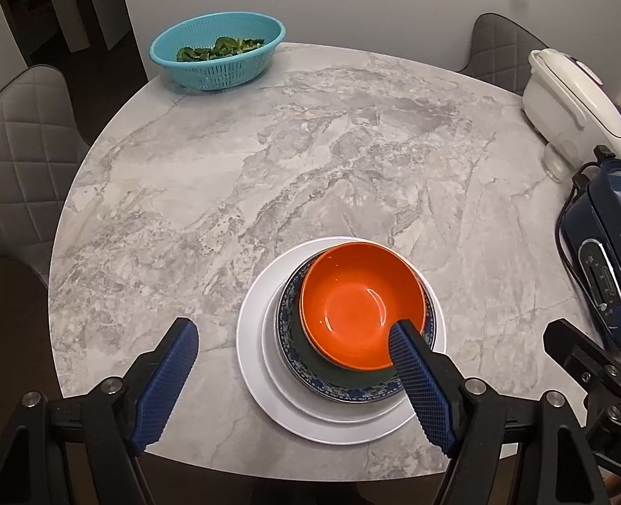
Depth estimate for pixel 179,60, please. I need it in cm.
Roughly 50.5 centimetres
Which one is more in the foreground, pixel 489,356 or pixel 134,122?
Pixel 489,356
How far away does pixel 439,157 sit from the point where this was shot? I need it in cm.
Roughly 46.7 centimetres
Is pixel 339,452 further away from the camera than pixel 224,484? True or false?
False
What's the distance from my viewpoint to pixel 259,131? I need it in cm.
Roughly 46.3 centimetres
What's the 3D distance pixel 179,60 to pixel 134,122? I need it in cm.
Roughly 17.0 centimetres
